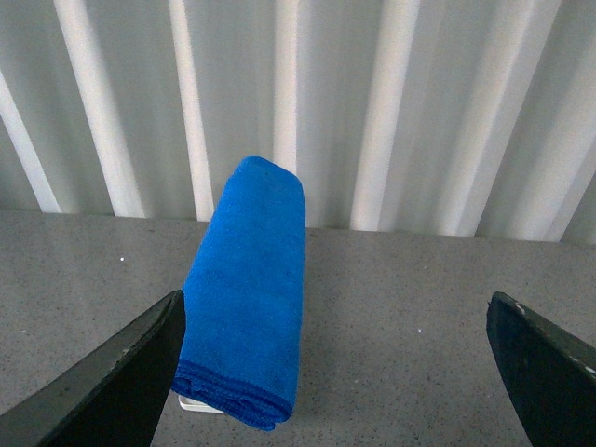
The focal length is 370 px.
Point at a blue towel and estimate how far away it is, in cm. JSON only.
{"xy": [243, 286], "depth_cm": 32.8}
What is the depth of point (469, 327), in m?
0.489
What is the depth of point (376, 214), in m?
0.660
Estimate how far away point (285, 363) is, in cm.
29.4
